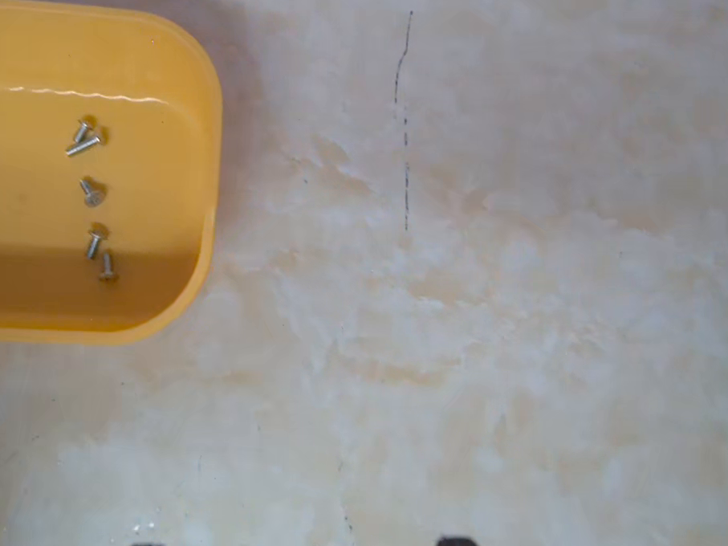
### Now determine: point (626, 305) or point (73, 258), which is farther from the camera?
Point (626, 305).

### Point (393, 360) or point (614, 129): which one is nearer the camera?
Point (393, 360).

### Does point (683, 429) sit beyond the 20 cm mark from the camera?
Yes.

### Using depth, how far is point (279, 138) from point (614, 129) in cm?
23.0 cm.

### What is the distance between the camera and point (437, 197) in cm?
36.4 cm.

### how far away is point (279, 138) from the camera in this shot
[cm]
34.9 cm.

